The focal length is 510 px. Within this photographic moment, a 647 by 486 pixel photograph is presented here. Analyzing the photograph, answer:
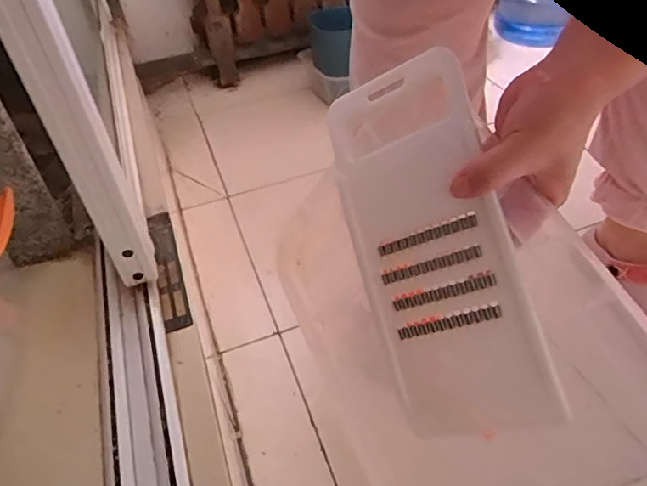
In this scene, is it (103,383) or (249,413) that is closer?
(103,383)

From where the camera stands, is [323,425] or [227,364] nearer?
[323,425]

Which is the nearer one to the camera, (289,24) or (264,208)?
(264,208)

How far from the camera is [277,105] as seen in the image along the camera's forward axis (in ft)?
3.435

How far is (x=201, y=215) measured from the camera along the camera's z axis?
2.716ft

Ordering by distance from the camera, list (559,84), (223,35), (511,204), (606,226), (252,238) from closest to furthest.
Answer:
(559,84), (511,204), (606,226), (252,238), (223,35)

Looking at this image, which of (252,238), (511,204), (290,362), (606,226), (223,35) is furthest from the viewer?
(223,35)

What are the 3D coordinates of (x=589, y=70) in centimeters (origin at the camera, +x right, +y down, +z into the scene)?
(16.3, -10.5, 31.0)

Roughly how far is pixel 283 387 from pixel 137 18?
0.901 meters

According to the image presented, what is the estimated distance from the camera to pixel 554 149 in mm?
310

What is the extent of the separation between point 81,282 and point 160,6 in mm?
810

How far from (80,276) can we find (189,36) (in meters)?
0.790

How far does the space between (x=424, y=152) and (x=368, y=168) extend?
4.2 cm

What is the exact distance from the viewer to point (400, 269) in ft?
1.152

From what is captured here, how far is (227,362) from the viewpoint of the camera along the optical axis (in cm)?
61.6

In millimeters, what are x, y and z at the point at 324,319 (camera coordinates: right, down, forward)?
(1, 70, 469)

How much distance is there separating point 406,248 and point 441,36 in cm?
18.3

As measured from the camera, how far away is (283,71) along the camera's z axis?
1143 millimetres

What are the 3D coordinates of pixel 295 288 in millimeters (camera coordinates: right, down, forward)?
(-27, 44, 489)

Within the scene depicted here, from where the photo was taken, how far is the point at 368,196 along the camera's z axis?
369 mm

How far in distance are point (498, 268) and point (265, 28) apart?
926 millimetres

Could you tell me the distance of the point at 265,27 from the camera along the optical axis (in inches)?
42.35

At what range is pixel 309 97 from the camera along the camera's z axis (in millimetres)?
1055
